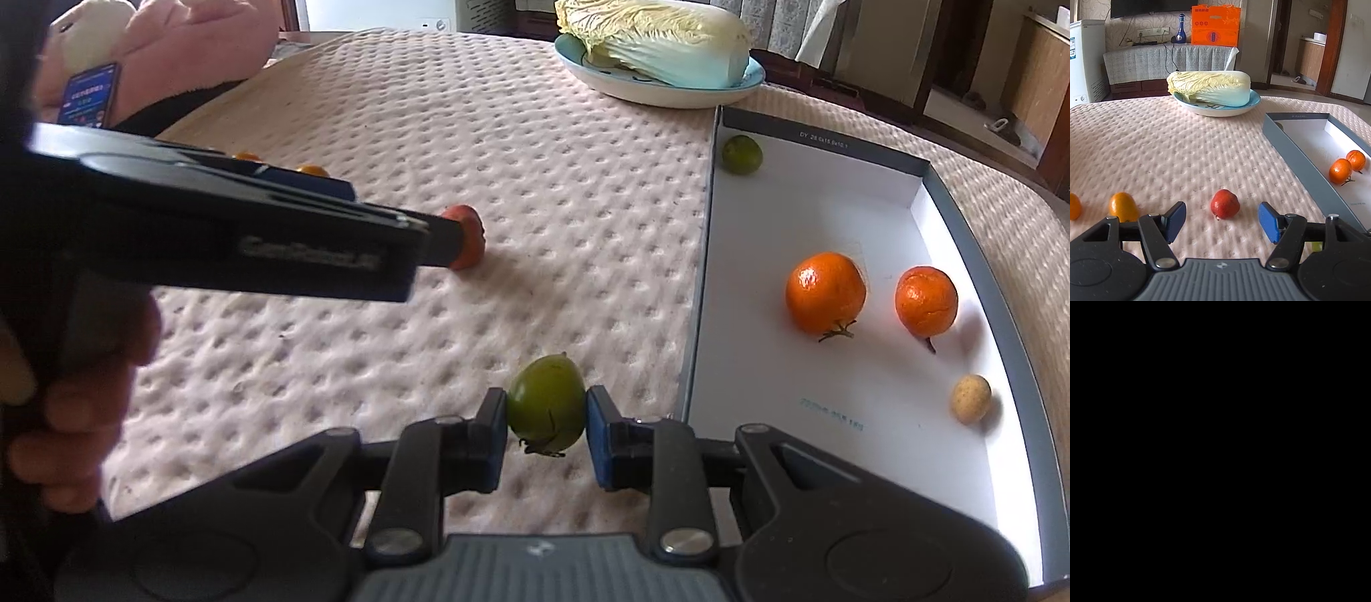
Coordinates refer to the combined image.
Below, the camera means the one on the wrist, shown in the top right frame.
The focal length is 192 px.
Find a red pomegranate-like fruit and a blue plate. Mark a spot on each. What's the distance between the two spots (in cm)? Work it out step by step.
Red pomegranate-like fruit: pixel (1225, 204), depth ≈ 19.4 cm
Blue plate: pixel (1254, 103), depth ≈ 42.6 cm
Gap in the image plane ≈ 19.2 cm
Depth gap = 42.6 − 19.4 = 23.2 cm
Total distance = √(gap in the image plane² + depth gap²) = √(19.2² + 23.2²) = 30.1 cm
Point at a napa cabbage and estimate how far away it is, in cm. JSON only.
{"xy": [1210, 87], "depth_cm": 39.8}
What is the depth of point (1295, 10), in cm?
246.6
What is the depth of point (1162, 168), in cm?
26.5
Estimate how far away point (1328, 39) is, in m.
1.98
